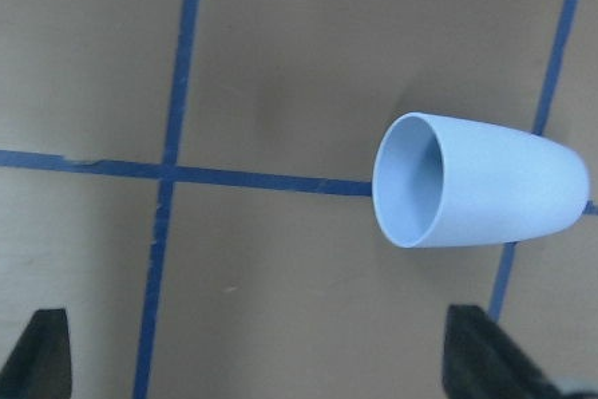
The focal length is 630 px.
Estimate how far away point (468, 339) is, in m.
0.130
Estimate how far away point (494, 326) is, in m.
0.131
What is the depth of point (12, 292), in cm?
39.1
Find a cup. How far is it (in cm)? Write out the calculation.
Position in the image: (456, 182)
Endpoints: (373, 180), (587, 180)
Apparent size = 587 - 373 = 214 px
Physical size ≈ 12.1 cm
Distance from the camera = focal length × physical size / apparent size = 630 × 12.1 / 214 = 35.6 cm
